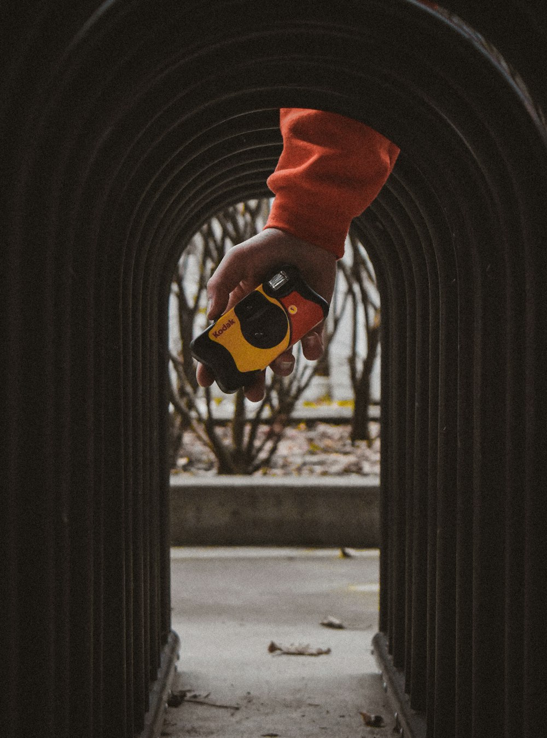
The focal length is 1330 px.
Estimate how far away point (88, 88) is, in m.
0.873
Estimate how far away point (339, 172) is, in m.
1.075
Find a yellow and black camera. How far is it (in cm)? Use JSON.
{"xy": [260, 329], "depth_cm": 109.9}
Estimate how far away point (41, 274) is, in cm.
87.3
